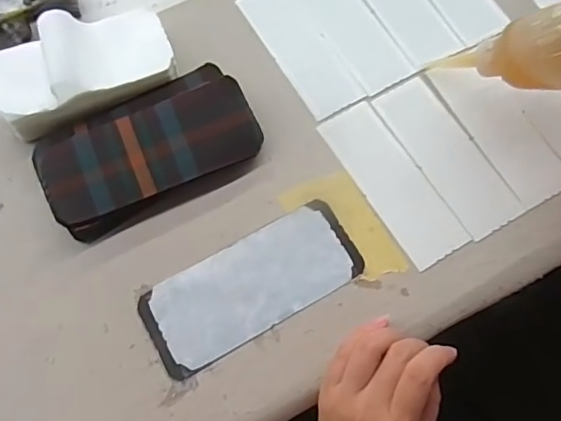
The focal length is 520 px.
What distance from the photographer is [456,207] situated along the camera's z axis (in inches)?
16.52

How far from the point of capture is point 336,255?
40.8 cm

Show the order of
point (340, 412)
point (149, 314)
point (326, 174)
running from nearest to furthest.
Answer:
point (340, 412) → point (149, 314) → point (326, 174)

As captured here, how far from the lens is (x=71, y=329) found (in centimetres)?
39.3

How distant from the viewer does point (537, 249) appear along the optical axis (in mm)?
407

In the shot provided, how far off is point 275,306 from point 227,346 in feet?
0.149

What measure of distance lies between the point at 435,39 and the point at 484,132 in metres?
0.101

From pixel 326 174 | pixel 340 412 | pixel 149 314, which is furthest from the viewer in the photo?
pixel 326 174

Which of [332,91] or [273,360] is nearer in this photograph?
[273,360]

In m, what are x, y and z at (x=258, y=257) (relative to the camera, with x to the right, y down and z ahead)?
(-0.017, 0.036, 0.405)

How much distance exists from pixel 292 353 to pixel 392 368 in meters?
0.075

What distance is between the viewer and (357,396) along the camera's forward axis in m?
0.346

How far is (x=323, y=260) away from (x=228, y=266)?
74 mm

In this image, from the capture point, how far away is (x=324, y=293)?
0.396 meters

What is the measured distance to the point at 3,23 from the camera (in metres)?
0.463

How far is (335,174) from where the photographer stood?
0.433 meters

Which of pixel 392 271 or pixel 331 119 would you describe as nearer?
pixel 392 271

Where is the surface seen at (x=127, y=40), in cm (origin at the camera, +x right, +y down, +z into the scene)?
(-12.8, -14.3, 43.9)

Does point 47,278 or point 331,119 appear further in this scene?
point 331,119

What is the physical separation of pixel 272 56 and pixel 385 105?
0.361 ft

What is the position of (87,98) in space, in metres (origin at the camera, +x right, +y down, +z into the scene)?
(-0.156, -0.091, 0.423)

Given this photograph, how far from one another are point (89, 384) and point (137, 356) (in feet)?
0.127

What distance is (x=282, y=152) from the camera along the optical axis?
437 mm
